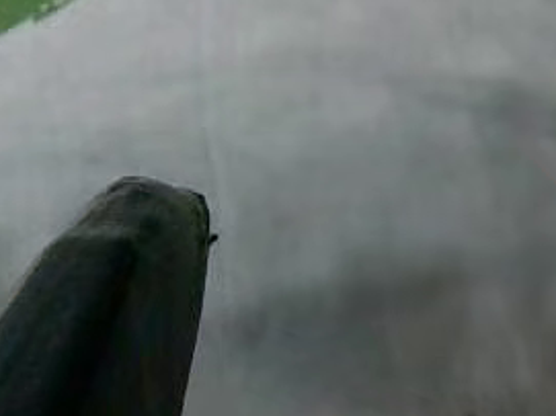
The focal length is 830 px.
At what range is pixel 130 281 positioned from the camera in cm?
7.6

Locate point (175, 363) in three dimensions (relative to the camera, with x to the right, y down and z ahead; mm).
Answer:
(-11, 17, 94)

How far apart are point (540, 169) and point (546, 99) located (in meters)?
0.020

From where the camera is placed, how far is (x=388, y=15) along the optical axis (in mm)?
240

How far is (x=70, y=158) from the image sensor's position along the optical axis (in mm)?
246

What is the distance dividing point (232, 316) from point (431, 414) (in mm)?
69

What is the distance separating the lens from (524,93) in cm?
22.8

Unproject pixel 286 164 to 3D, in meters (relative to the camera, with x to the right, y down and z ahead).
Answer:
(0.003, -0.012, 0.233)

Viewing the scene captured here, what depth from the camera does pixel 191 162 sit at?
0.238 metres

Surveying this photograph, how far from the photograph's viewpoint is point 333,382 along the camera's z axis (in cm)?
25.0

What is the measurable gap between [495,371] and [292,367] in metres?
0.061

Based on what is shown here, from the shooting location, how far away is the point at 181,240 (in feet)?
0.308

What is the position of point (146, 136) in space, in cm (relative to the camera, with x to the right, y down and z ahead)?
(-3.6, -2.1, 24.1)

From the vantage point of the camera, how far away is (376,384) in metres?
0.251

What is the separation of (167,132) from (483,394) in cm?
12.3

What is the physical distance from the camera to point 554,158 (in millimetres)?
228

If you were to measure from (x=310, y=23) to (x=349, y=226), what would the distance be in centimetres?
6.1

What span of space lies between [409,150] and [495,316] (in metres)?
0.055
